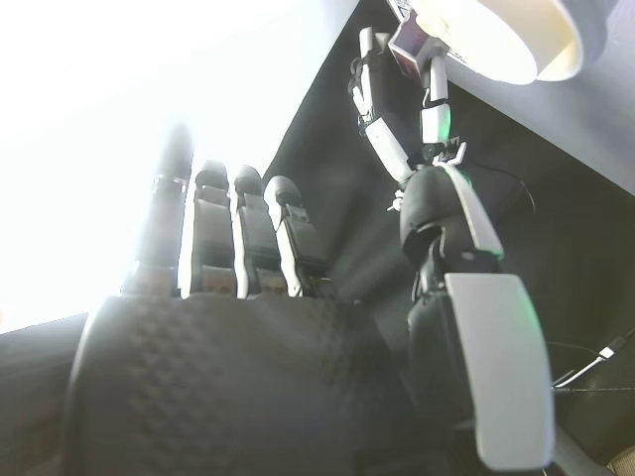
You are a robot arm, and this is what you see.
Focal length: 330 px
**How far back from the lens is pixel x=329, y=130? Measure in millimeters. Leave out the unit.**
923

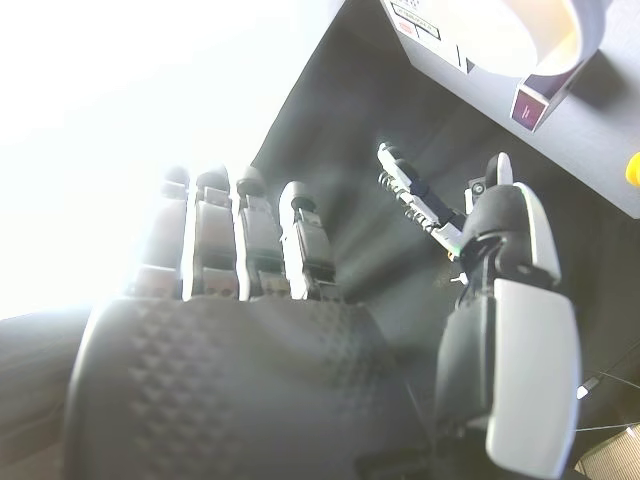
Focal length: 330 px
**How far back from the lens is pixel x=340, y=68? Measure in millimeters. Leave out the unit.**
872

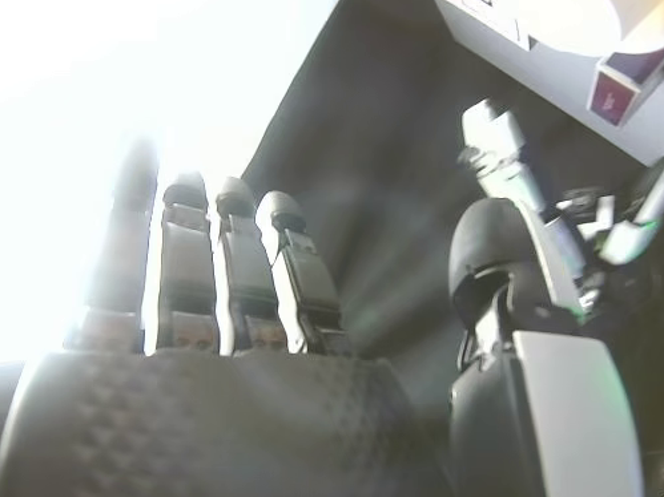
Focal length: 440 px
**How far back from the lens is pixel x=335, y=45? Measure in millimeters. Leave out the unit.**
939

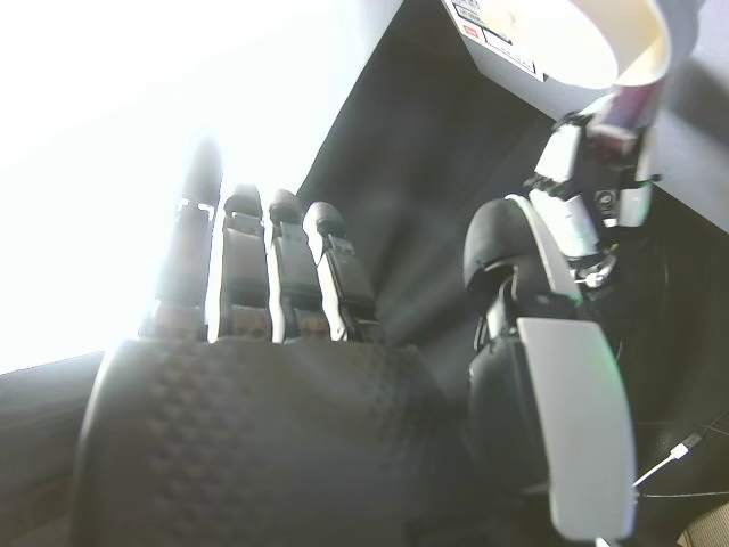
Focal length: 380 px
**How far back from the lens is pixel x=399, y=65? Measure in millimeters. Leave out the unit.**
864

